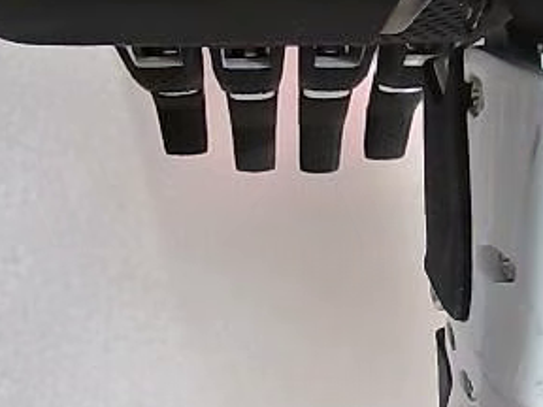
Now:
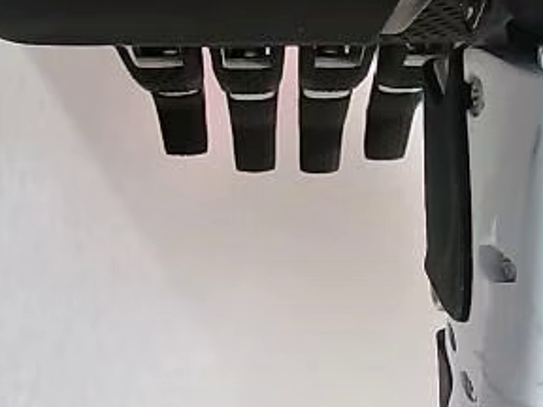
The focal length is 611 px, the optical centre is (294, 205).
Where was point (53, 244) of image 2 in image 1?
[71, 222]
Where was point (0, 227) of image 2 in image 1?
[25, 189]
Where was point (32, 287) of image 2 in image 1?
[37, 260]
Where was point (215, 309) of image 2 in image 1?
[206, 337]
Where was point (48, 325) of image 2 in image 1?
[40, 304]
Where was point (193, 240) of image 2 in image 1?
[204, 259]
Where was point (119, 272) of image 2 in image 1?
[125, 270]
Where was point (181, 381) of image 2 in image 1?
[152, 402]
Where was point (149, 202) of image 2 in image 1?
[174, 209]
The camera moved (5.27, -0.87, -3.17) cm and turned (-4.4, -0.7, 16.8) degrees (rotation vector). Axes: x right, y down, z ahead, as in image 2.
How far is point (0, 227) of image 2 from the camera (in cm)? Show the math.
In image 1: (25, 189)
Lens distortion: small
Corrected for the turn = (25, 189) rotated by (4.4, 0.7, -16.8) degrees = (34, 220)
Parallax in x = 34 - 0 = 34 px
Pixels from centre = 34 - 294 = -260 px
Depth = (focal length * move right - pixels from centre * move ahead) / parallax = (611 * 5.27 - (-260) * (-3.17)) / 34 = (3219.97 - 824.2) / 34 = 2395.77 / 34 = 70.5 cm
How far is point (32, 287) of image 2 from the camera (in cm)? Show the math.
In image 1: (37, 260)
Lens distortion: small
Corrected for the turn = (37, 260) rotated by (4.4, 0.7, -16.8) degrees = (67, 283)
Parallax in x = 67 - 32 = 35 px
Pixels from centre = 67 - 294 = -227 px
Depth = (focal length * move right - pixels from centre * move ahead) / parallax = (611 * 5.27 - (-227) * (-3.17)) / 35 = (3219.97 - 719.59) / 35 = 2500.38 / 35 = 71.4 cm
